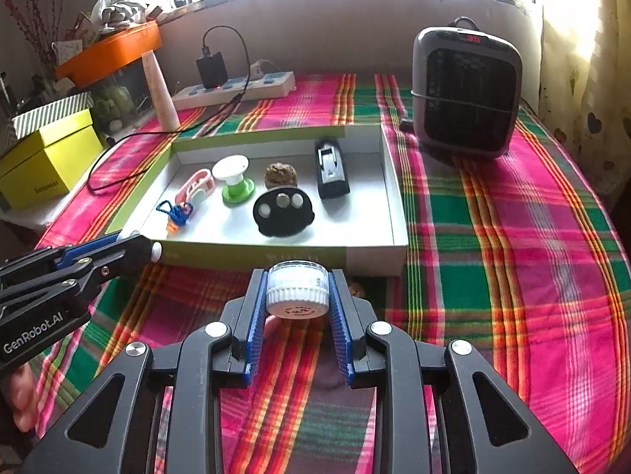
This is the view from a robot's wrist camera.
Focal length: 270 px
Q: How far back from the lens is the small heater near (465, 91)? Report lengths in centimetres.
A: 20.0 cm, roughly.
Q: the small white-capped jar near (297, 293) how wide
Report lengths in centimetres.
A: My estimate is 2.6 cm.
